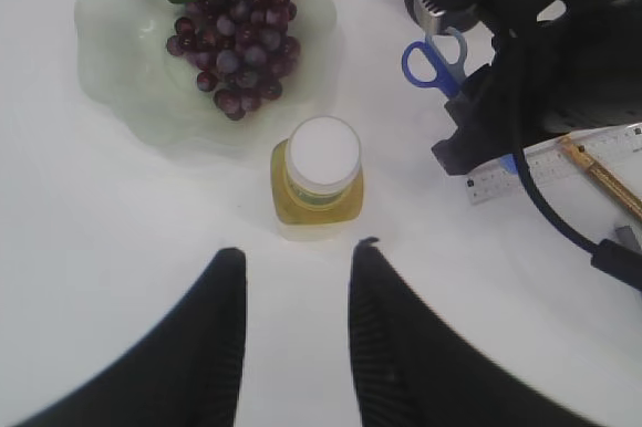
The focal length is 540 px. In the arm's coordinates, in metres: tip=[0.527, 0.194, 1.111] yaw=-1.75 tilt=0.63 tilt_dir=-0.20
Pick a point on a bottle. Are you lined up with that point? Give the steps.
Bottle: at (318, 174)
Spot straight below the gripper: (286, 286)
Error right in the picture ≈ 0.014 m
Error up in the picture ≈ 0.055 m
Picture right, in the arm's axes = (cos(yaw), sin(yaw)) = (cos(-1.75), sin(-1.75)) = (-0.178, -0.984)
Picture up, in the arm's axes = (-sin(yaw), cos(yaw)) = (0.984, -0.178)
Move = error right · picture right + error up · picture up = 0.014 · (-0.178, -0.984) + 0.055 · (0.984, -0.178) = (0.052, -0.024) m
New position = tip + move = (0.527, 0.194) + (0.052, -0.024) = (0.579, 0.170) m
Distance to move = √(0.052² + (-0.024)²) = 0.057 m
Lined up (within 0.02 m)? 0.057 ≥ 0.02, so no
